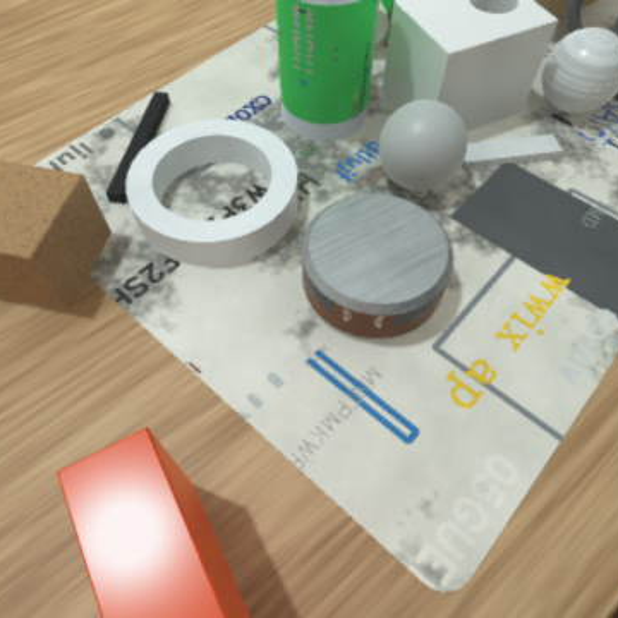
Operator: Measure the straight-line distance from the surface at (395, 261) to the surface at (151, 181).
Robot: 16.3 centimetres.
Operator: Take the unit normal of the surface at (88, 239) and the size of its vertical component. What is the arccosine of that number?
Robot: 90 deg.
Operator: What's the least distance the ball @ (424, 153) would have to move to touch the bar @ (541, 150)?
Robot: 1.5 centimetres.
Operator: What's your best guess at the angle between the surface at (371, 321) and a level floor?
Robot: 89 deg.
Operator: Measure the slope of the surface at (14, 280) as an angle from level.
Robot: 90 deg.
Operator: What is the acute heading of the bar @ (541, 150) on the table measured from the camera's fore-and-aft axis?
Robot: 81 deg.
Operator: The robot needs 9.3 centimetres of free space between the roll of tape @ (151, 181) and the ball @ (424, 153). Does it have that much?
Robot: No.
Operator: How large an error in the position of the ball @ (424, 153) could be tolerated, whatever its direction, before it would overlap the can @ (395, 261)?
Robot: 2.3 centimetres.
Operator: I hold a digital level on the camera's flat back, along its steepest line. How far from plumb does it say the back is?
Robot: 58 deg.
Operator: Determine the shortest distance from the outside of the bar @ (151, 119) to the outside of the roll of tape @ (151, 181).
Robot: 0.7 centimetres.
